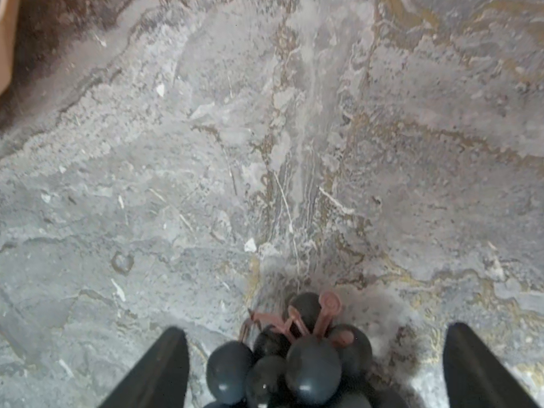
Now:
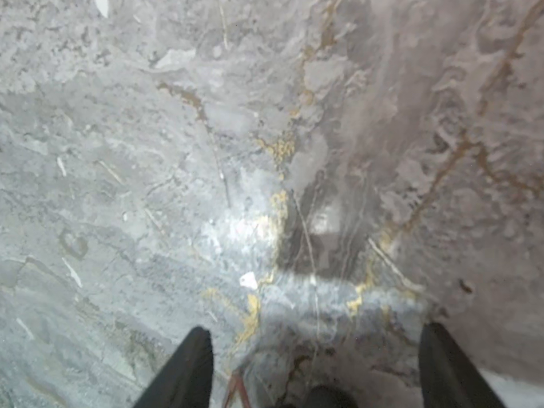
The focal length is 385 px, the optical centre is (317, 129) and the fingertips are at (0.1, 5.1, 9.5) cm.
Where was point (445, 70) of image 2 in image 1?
[341, 82]
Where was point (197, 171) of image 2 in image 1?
[215, 176]
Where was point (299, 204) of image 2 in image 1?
[277, 178]
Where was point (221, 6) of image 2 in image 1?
[228, 76]
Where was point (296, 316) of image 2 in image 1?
[283, 262]
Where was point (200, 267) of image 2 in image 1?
[217, 247]
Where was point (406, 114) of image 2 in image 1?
[327, 108]
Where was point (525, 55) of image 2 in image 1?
[373, 67]
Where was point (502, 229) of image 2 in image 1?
[385, 157]
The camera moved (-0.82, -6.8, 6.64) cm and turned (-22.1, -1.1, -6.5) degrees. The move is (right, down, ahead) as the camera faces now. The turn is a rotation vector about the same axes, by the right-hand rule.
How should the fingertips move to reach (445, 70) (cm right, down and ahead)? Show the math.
Match in image 1: (341, 82)
Lens distortion: small
Without the rotation = (341, 82) rotated by (22.1, 1.1, 6.5) degrees = (367, -81)
Disparity in y = -81 − 70 = -151 px
Pixels from centre = -81 − 129 = -210 px
Depth = (focal length × move down − pixels from centre × move ahead) ÷ disparity = (385 × (-6.8) − (-210) × 6.64) ÷ (-151) = (-2618 − (-1394.4)) ÷ (-151) = -1223.6 ÷ (-151) = 8.1 cm
Right of the camera = (x − centre x) × depth ÷ focal length = (445 − 317) × 8.1 ÷ 385 = 2.7 cm
Down from the camera = (y − centre y) × depth ÷ focal length = (70 − 129) × 8.1 ÷ 385 = -1.2 cm
Offset = (right, down, depth) − fingertips = (2.7, -1.2, 8.1) − (0.1, 5.1, 9.5) = (2.6, -6.3, -1.4) cm
Would the fingertips close on that exact spot? no
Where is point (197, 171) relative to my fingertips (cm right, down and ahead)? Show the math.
Match in image 1: (215, 176)
Lens distortion: small
Without the rotation = (215, 176) rotated by (22.1, 1.1, 6.5) degrees = (223, 13)
Disparity in y = 13 − 171 = -158 px
Pixels from centre = 13 − 129 = -116 px
Depth = (focal length × move down − pixels from centre × move ahead) ÷ disparity = (385 × (-6.8) − (-116) × 6.64) ÷ (-158) = (-2618 − (-770.24)) ÷ (-158) = -1847.76 ÷ (-158) = 11.7 cm
Right of the camera = (x − centre x) × depth ÷ focal length = (197 − 317) × 11.7 ÷ 385 = -3.6 cm
Down from the camera = (y − centre y) × depth ÷ focal length = (171 − 129) × 11.7 ÷ 385 = 1.3 cm
Offset = (right, down, depth) − fingertips = (-3.6, 1.3, 11.7) − (0.1, 5.1, 9.5) = (-3.7, -3.8, 2.2) cm
Would the fingertips close on that exact spot? no
